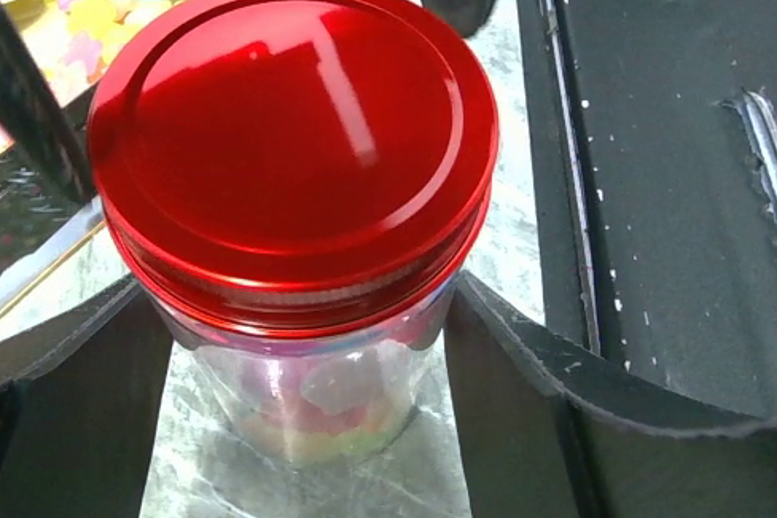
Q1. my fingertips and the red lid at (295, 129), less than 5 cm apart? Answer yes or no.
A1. No

